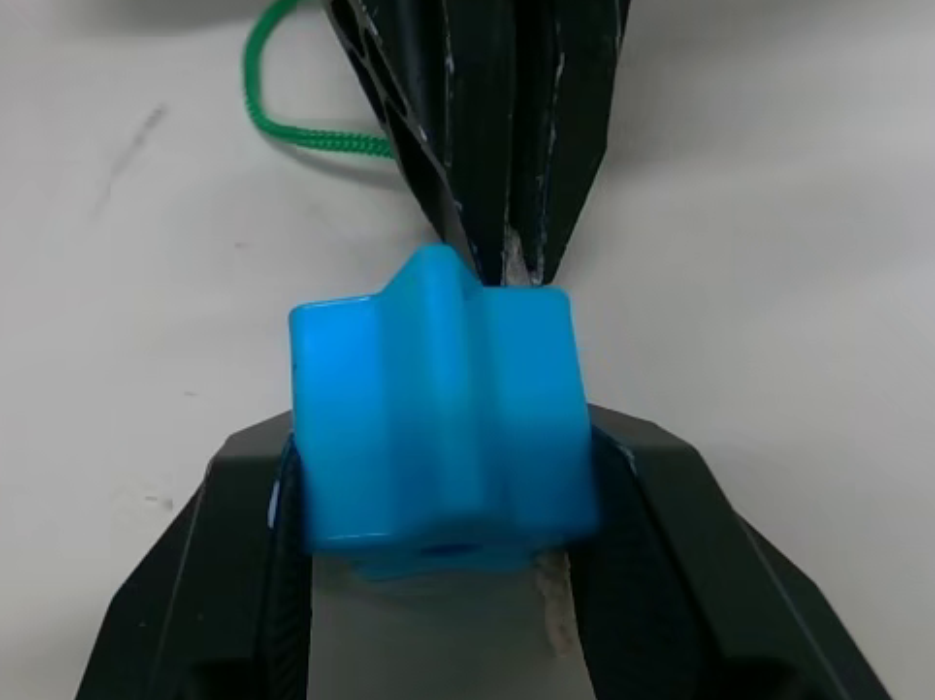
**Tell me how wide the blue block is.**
1.2 in

